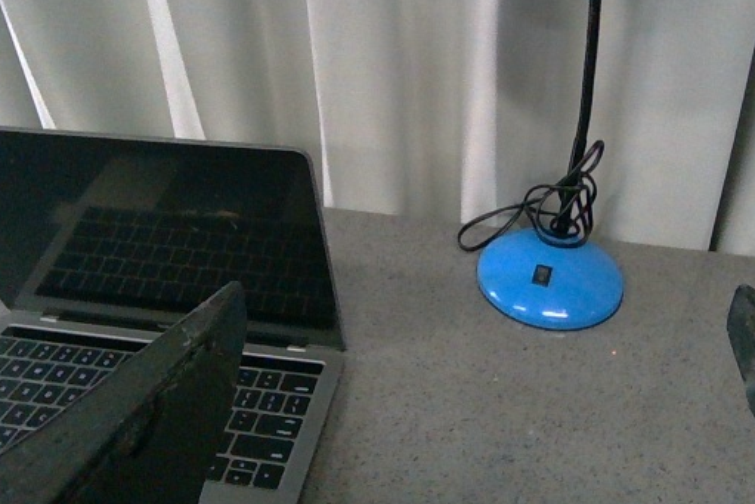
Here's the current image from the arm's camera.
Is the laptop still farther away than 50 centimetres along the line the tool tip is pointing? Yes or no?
No

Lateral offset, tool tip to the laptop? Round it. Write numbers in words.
Twenty-five centimetres to the left

